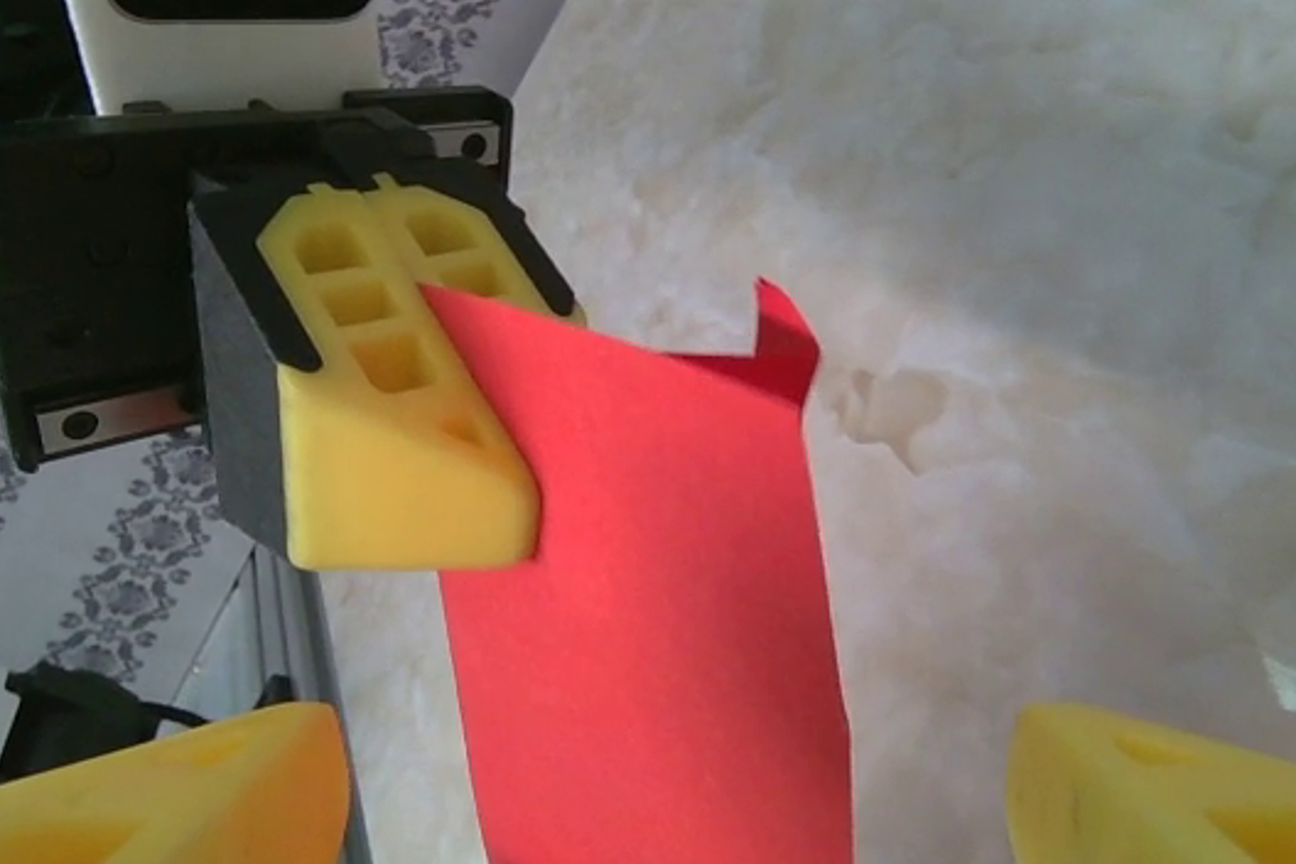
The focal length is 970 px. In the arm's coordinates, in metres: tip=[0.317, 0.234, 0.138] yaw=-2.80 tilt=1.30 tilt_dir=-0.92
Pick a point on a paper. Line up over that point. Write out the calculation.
Paper: at (649, 646)
Spot straight below the gripper: (791, 788)
Gap right in the image ≈ -0.012 m
Gap up in the image ≈ 0.017 m
Image right, in the arm's axes = (cos(yaw), sin(yaw)) = (cos(-2.80), sin(-2.80)) = (-0.942, -0.335)
Image up, in the arm's axes = (-sin(yaw), cos(yaw)) = (0.335, -0.942)
Move = gap right * image right + gap up * image up = -0.012 * (-0.942, -0.335) + 0.017 * (0.335, -0.942) = (0.017, -0.012) m
Target = tip + move = (0.317, 0.234) + (0.017, -0.012) = (0.334, 0.222) m
Distance to move = sqrt(0.017^2 + (-0.012)^2) = 0.021 m
Lined up before moving (within 0.02 m)? 0.021 >= 0.02, so no
